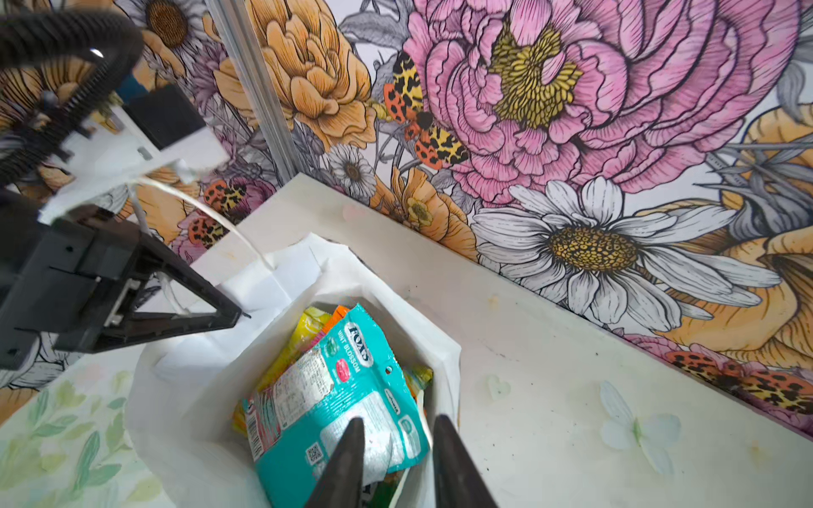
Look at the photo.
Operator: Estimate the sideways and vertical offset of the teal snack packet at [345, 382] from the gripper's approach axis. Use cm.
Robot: left by 4.5 cm; down by 9.5 cm
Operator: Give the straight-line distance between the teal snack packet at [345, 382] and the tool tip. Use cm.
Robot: around 14.9 cm
